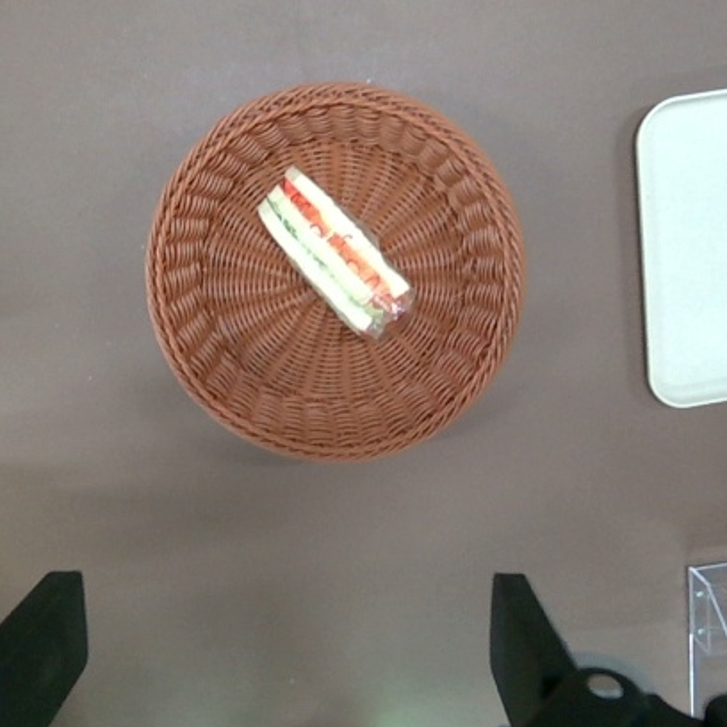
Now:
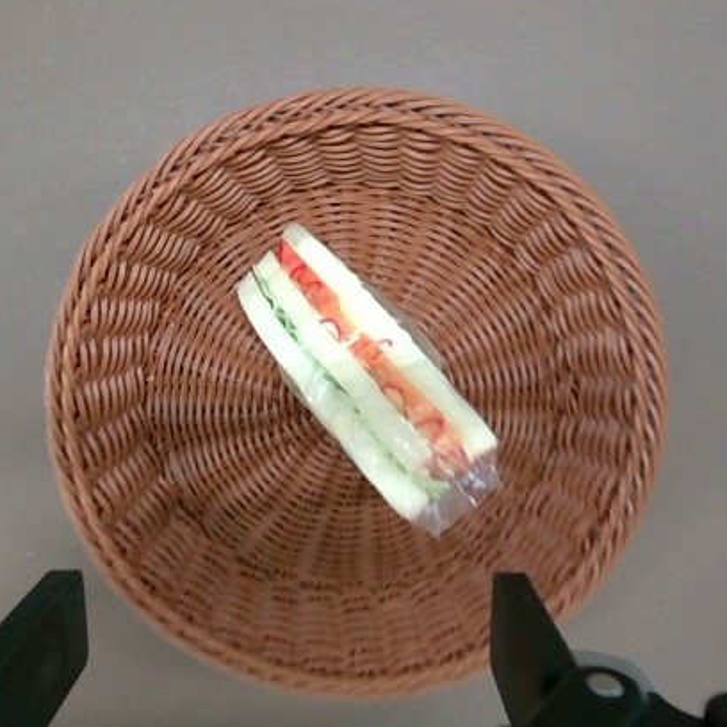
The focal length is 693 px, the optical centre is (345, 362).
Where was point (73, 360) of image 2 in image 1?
[162, 257]
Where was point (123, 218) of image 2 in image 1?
[189, 167]
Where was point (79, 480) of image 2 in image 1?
[168, 330]
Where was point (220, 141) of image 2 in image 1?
[245, 118]
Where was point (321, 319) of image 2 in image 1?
[310, 225]
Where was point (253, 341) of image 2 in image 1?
[269, 242]
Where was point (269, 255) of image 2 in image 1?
[277, 187]
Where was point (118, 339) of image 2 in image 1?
[185, 244]
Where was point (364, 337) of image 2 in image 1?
[335, 234]
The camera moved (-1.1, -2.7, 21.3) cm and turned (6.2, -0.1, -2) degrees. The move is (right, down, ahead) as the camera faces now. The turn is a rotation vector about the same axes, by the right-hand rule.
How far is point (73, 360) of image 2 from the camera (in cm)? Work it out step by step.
Match in image 1: (162, 257)
Lens distortion: small
Corrected for the turn = (162, 257) rotated by (-6.2, 0.1, 2) degrees = (168, 327)
Shift in x = 168 - 73 = 95 px
Pixels from centre = 168 - 345 = -177 px
Depth = (focal length * move right - pixels from centre * move ahead) / shift = (693 * (-1.1) - (-177) * 21.3) / 95 = (-762.3 - (-3770.1)) / 95 = 3007.8 / 95 = 31.7 cm
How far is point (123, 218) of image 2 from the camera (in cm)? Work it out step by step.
Match in image 1: (189, 167)
Lens distortion: small
Corrected for the turn = (189, 167) rotated by (-6.2, 0.1, 2) degrees = (199, 241)
Shift in x = 199 - 123 = 76 px
Pixels from centre = 199 - 345 = -146 px
Depth = (focal length * move right - pixels from centre * move ahead) / shift = (693 * (-1.1) - (-146) * 21.3) / 76 = (-762.3 - (-3109.8)) / 76 = 2347.5 / 76 = 30.9 cm
